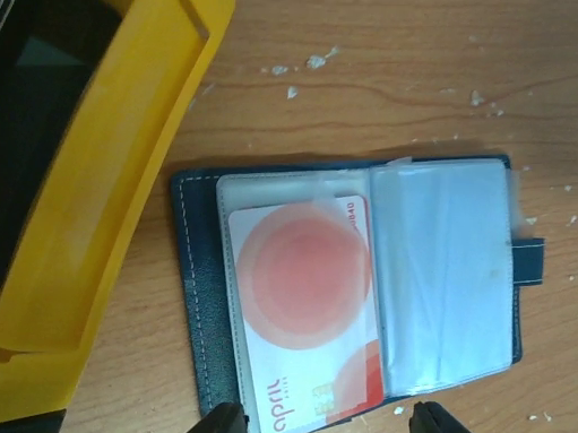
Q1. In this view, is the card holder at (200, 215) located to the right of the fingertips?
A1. no

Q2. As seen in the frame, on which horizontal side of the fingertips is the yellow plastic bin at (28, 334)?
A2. left

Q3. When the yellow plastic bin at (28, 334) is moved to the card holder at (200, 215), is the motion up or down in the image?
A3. up

